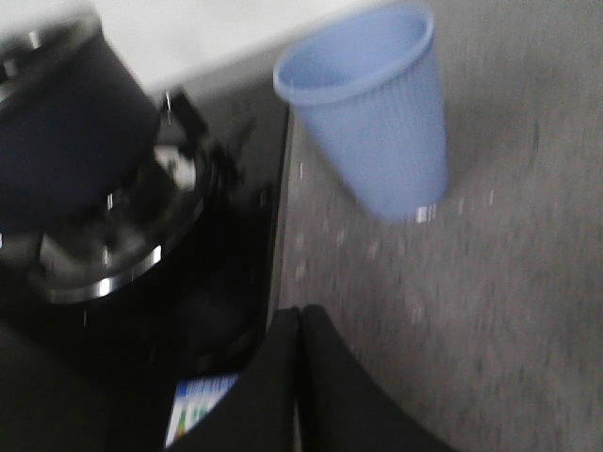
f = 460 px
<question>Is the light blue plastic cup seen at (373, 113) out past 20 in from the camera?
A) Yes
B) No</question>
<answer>B</answer>
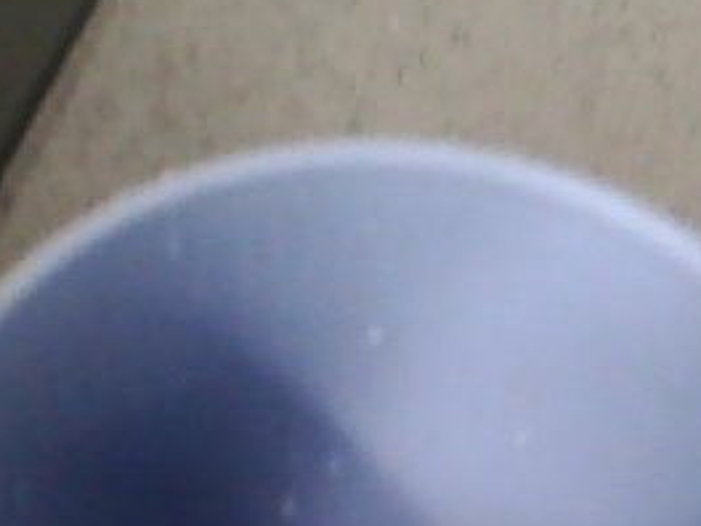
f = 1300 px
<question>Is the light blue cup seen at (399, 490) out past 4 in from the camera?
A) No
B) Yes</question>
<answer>B</answer>
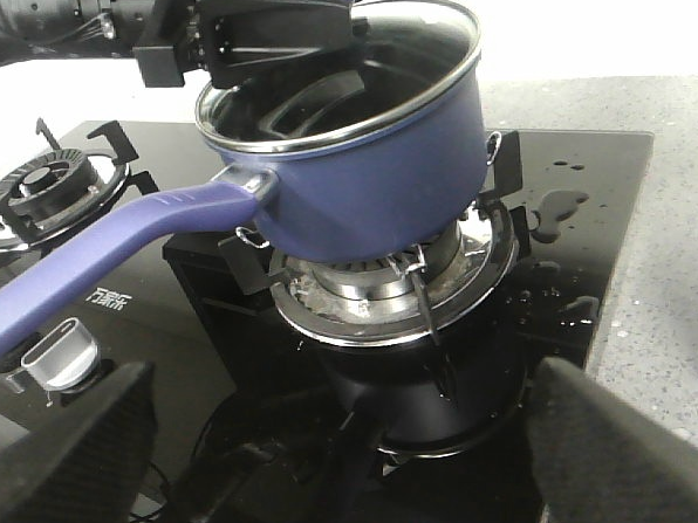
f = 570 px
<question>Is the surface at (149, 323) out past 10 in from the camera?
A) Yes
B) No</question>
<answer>A</answer>
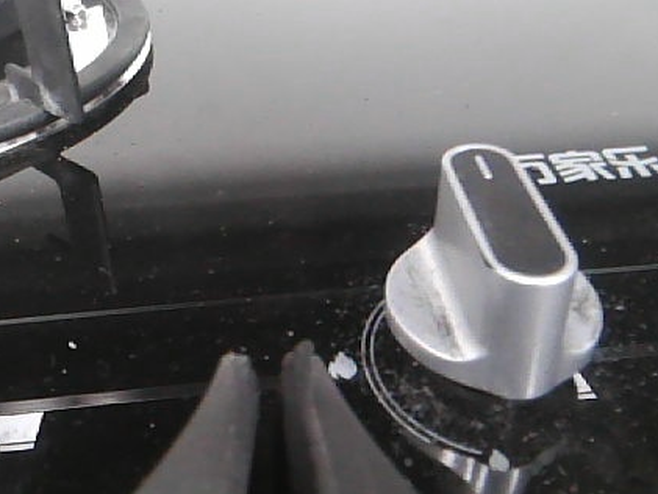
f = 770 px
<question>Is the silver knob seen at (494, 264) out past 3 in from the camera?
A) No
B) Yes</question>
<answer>B</answer>
